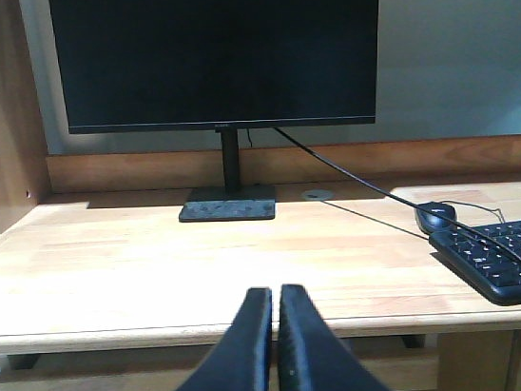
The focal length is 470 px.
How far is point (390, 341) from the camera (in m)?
0.57
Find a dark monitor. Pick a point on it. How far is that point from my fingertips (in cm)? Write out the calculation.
Where the fingertips would meet: at (277, 319), depth ≈ 12.0 cm
Dark monitor: at (155, 60), depth ≈ 78.7 cm
Ahead = object depth - fingertip depth = 78.7 - 12.0 = 66.7 cm
Right of the fingertips ≈ -20.4 cm
Down from the fingertips ≈ -26.7 cm
Total distance = sqrt(ahead^2 + right^2 + down^2) = sqrt(66.7^2 + (-20.4)^2 + (-26.7)^2) = 74.7 cm
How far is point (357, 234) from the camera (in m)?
0.75
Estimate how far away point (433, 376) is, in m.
0.57
